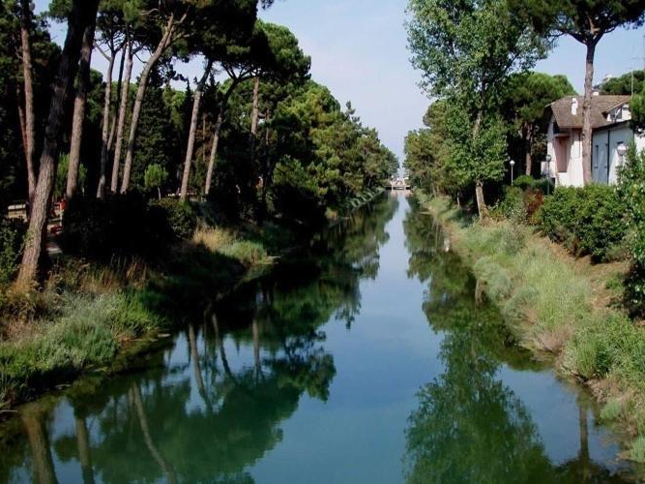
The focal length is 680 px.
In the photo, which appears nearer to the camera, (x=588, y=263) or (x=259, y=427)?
(x=259, y=427)

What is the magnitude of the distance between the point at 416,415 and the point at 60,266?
821 cm

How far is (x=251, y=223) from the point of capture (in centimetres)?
3087

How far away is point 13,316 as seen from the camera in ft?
37.3

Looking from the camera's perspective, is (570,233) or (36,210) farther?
(570,233)

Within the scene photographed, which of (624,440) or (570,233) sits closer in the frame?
(624,440)

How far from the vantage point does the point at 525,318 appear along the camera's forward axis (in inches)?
606

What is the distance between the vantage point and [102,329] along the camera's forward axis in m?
12.7

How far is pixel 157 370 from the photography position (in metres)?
12.5

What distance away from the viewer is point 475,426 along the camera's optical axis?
10.2 meters

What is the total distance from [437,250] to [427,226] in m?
15.4

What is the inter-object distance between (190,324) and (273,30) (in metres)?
19.1

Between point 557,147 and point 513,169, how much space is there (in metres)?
6.08

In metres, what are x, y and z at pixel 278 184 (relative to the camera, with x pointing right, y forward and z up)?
(-2.46, 37.80, 3.19)

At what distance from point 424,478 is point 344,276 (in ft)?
55.4

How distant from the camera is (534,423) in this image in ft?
32.2

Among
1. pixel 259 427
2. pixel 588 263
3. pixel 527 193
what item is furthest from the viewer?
pixel 527 193

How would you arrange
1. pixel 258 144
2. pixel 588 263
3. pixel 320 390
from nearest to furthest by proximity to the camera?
pixel 320 390
pixel 588 263
pixel 258 144

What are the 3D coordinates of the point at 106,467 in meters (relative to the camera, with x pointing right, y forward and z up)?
(-2.76, 8.79, -2.88)

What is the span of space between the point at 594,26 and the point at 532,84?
20591 millimetres

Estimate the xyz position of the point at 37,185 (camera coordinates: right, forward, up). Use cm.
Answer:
(-551, 1326, 109)

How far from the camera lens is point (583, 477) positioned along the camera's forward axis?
7838mm

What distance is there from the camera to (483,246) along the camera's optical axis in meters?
25.6
